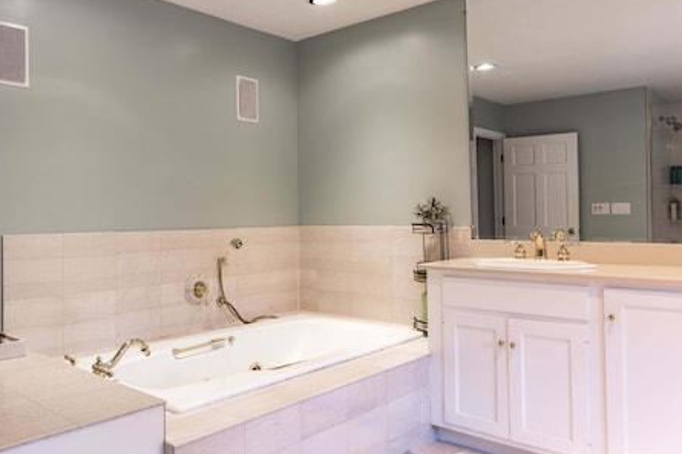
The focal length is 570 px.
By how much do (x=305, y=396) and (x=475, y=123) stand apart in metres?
1.94

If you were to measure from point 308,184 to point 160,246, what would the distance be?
1.29 m

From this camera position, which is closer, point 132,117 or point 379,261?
point 132,117

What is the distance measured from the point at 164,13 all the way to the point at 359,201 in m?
1.70

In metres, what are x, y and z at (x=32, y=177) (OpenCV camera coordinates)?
(-1.51, -0.25, 2.65)

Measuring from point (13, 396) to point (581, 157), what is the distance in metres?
2.84

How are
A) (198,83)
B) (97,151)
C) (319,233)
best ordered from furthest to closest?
(319,233), (198,83), (97,151)

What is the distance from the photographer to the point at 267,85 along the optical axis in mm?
3924

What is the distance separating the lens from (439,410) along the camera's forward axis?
9.88ft

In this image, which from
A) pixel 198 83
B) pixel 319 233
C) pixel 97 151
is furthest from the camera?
pixel 319 233

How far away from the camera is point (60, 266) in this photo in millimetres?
2733

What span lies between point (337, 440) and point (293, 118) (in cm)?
245

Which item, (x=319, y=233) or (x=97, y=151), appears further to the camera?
(x=319, y=233)

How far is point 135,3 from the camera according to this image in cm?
311

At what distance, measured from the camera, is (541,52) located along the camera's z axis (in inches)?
128

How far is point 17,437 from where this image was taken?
149cm

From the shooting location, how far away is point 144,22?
316 centimetres

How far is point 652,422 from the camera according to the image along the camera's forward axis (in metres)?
2.44

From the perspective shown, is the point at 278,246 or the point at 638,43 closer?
the point at 638,43

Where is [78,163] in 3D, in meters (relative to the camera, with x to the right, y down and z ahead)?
(-1.36, -0.33, 2.83)

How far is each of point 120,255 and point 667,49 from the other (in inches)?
116

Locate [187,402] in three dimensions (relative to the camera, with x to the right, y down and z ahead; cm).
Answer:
(-58, 67, 210)

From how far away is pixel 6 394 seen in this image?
1.84 m
